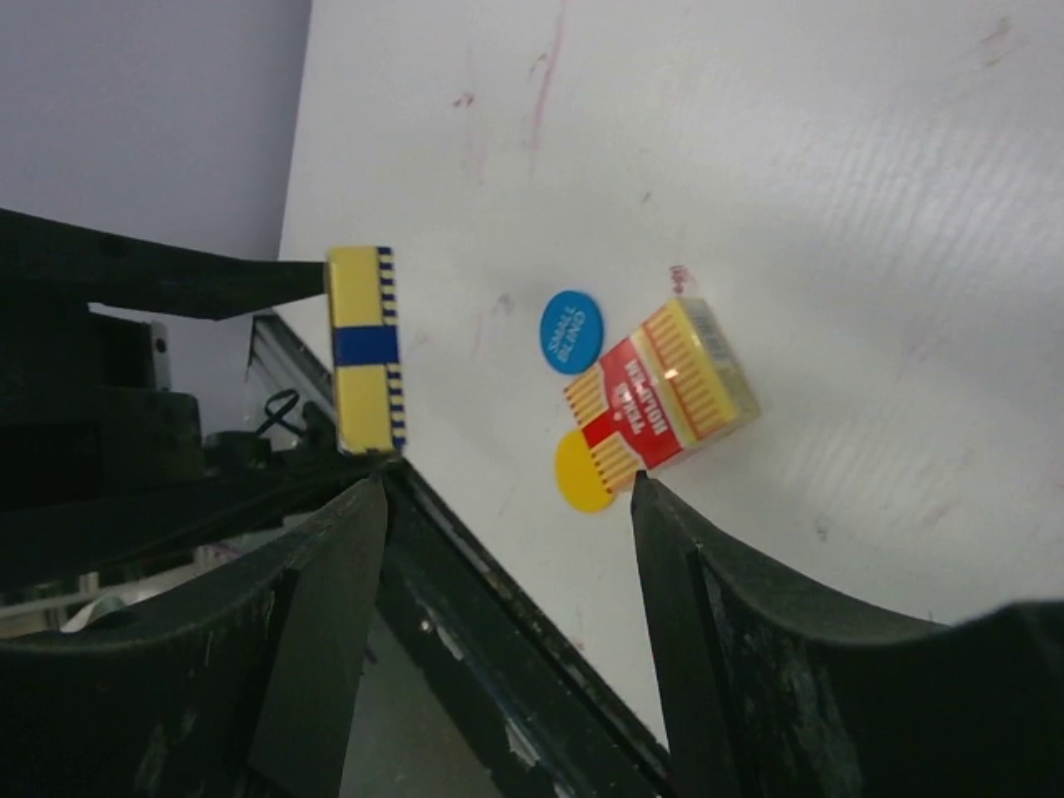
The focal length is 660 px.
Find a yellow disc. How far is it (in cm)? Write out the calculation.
Location: (577, 477)
Edge pixels: (560, 441), (595, 510)
Apparent span = sqrt((595 - 560)^2 + (510 - 441)^2) = 77 px
Actual span: about 4.7 cm
Distance = focal length * actual span / apparent span = 660 * 4.7 / 77 = 40.3 cm
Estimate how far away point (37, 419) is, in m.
0.179
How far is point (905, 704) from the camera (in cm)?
4.6
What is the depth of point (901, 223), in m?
0.253
